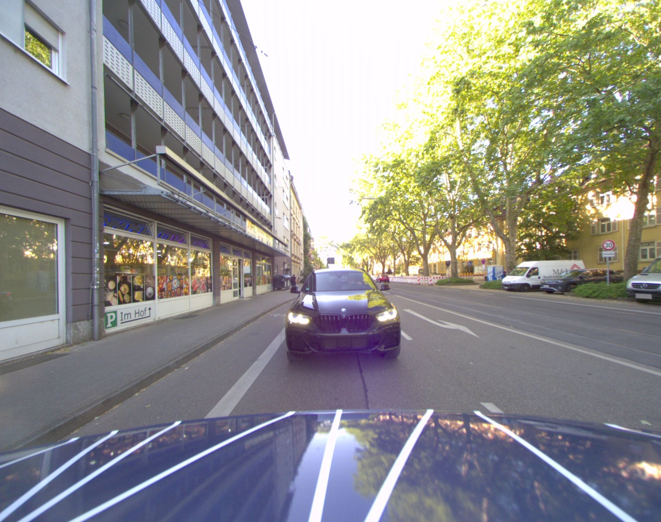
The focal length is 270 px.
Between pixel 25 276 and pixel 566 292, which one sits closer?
pixel 25 276

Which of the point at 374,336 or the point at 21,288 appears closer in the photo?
the point at 374,336

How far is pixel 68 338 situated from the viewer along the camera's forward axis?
5242 millimetres

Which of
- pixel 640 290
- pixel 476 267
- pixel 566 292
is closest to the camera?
pixel 640 290

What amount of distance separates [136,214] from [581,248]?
3925 centimetres

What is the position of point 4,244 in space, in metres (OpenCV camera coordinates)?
(-5.16, -0.25, 4.49)

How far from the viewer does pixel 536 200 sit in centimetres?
2988

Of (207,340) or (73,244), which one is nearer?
(73,244)

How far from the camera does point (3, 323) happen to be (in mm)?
4397

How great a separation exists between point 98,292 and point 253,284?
1241 cm

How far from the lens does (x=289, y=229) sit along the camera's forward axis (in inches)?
1417

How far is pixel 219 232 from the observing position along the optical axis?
10343mm

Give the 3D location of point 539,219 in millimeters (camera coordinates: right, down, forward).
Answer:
(22530, -4371, 28310)

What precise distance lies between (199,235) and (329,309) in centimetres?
823

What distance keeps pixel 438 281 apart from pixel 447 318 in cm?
2790

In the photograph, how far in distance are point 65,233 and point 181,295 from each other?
4494mm

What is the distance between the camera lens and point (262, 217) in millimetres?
21284

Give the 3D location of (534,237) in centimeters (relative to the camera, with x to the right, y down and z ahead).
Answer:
(2351, -259, 3022)

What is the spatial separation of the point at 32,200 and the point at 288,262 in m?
29.6

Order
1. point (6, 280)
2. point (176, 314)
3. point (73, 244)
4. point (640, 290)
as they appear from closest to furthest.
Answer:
point (6, 280)
point (73, 244)
point (176, 314)
point (640, 290)

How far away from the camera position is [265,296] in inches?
759

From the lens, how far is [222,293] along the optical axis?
42.8ft

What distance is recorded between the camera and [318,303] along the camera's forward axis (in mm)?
5048
